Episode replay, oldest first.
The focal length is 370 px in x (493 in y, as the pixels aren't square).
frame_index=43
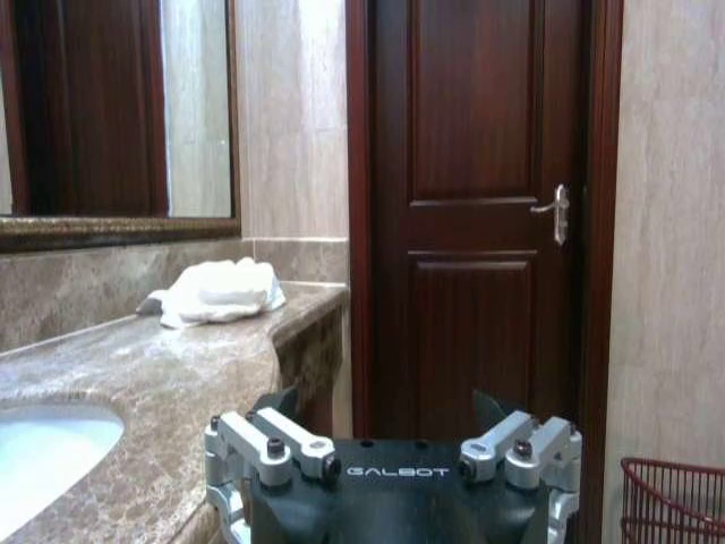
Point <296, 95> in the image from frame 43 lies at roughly 1.3m from the camera.
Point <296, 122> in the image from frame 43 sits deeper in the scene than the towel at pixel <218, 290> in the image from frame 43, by 0.5m.
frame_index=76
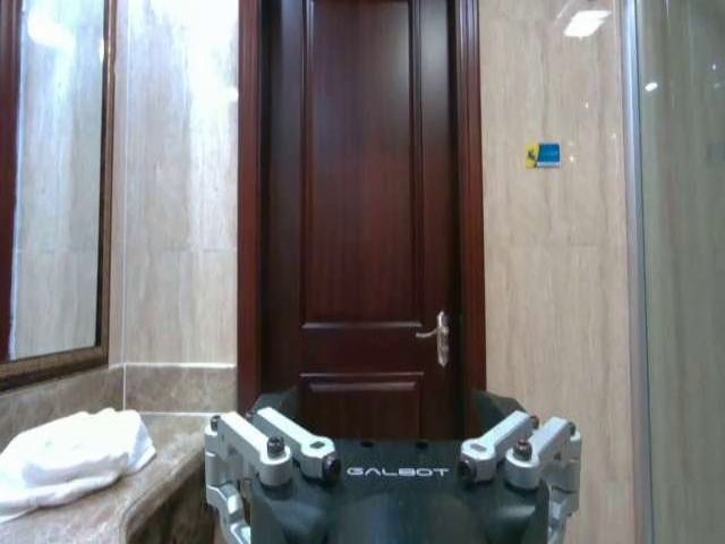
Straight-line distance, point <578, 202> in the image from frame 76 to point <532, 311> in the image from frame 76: 0.3m.
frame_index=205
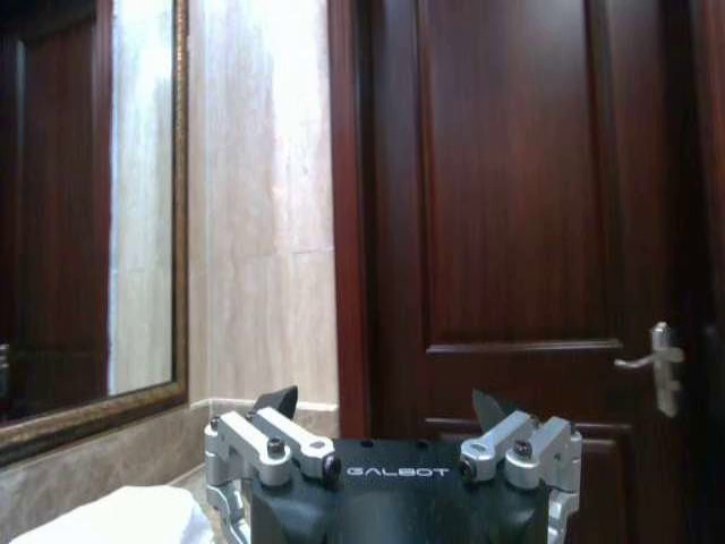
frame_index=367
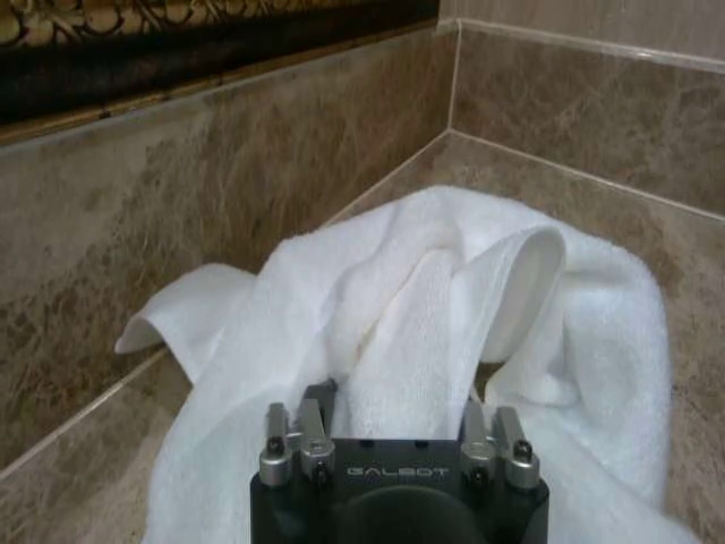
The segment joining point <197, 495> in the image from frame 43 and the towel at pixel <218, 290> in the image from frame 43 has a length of 0.6m.
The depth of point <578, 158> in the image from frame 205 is 0.8m.
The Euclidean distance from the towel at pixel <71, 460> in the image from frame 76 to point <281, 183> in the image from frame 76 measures 0.9m.
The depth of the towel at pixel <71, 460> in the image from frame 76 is 0.7m.
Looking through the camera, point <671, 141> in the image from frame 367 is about 0.4m away.
